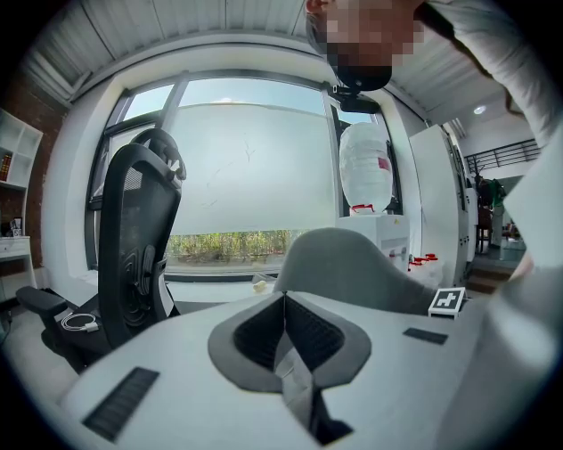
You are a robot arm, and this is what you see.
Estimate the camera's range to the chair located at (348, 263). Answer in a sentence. The range from the camera to the chair located at (348, 263) is 331 mm.
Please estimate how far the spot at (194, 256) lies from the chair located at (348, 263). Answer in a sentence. The distance separating the spot at (194, 256) and the chair located at (348, 263) is roughly 1166 mm.
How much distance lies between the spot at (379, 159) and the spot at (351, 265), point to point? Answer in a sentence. The direct distance between the spot at (379, 159) and the spot at (351, 265) works out to 535 mm.
